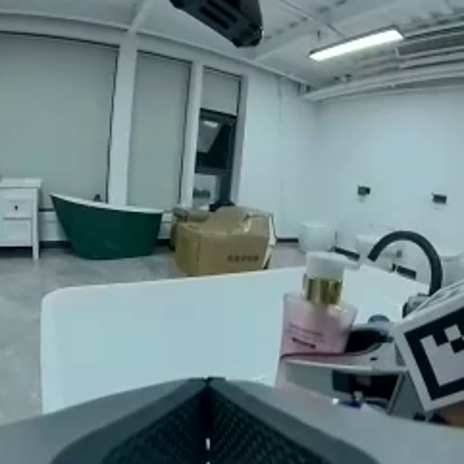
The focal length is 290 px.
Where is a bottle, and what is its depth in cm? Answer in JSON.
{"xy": [316, 320], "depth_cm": 24.4}
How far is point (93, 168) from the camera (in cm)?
341.1
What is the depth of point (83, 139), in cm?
328.2
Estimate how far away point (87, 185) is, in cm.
342.9
